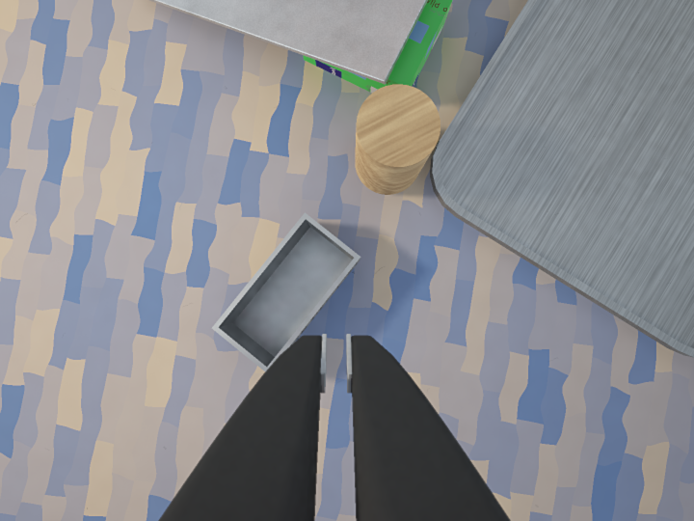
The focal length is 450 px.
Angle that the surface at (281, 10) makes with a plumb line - 77 degrees
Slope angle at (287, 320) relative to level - 0 degrees
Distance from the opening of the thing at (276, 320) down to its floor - 3.7 cm
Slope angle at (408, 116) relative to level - 0 degrees
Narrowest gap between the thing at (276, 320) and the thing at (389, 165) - 4.7 cm
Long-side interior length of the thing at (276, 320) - 9.1 cm
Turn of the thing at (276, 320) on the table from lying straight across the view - 51 degrees
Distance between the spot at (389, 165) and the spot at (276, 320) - 14.3 cm
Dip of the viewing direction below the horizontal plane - 86 degrees
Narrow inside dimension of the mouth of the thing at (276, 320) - 4.1 cm
